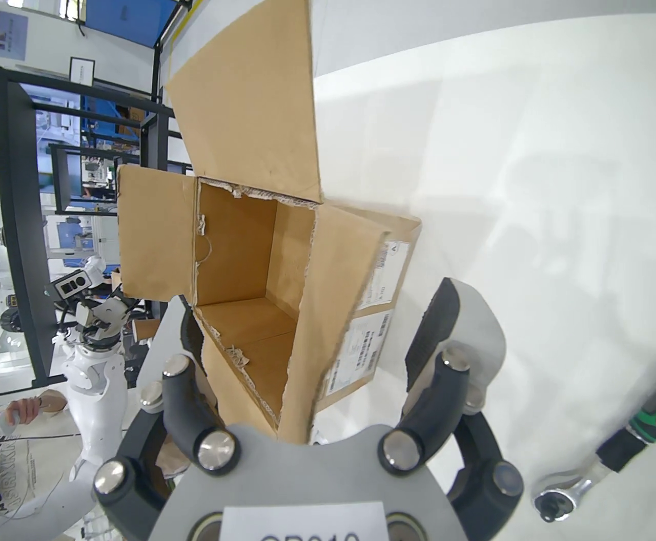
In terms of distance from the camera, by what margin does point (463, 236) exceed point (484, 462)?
about 18.8 cm
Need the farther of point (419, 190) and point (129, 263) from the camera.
point (129, 263)
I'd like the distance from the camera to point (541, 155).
about 19.9 cm
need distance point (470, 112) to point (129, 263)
about 49.8 cm
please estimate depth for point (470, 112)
about 23.8 cm
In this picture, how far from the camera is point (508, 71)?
about 20.9 cm
